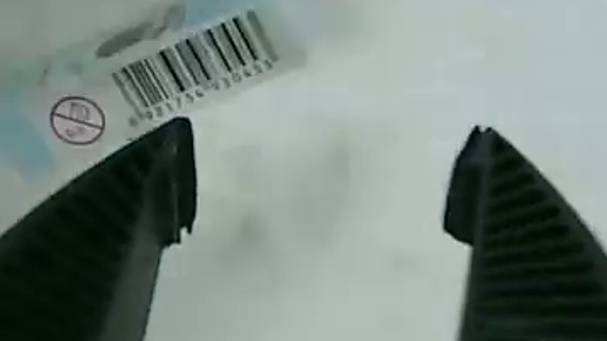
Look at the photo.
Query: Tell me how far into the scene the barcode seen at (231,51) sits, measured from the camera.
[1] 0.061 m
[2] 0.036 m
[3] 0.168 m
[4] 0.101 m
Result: [3] 0.168 m
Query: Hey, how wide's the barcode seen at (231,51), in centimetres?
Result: 1.3 cm
